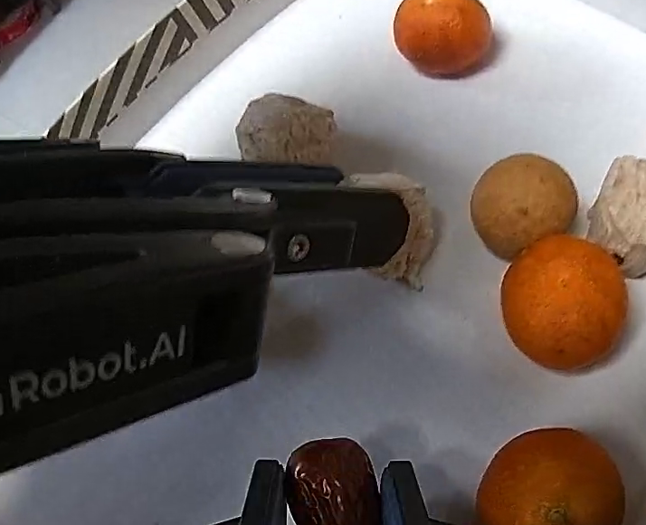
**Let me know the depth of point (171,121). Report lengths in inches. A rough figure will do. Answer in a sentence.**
In this image, the depth of point (171,121) is roughly 9 inches.

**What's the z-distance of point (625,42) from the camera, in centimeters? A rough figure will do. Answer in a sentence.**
From the viewpoint of this photo, point (625,42) is 17 centimeters away.

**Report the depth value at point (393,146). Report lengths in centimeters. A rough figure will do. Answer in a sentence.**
Point (393,146) appears at a camera distance of 18 centimeters.

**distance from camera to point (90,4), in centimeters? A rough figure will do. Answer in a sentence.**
The camera sees point (90,4) at a depth of 274 centimeters.

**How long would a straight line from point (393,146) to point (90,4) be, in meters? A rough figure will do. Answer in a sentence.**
distance from point (393,146) to point (90,4) is roughly 3.23 meters

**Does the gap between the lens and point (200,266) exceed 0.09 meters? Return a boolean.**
false

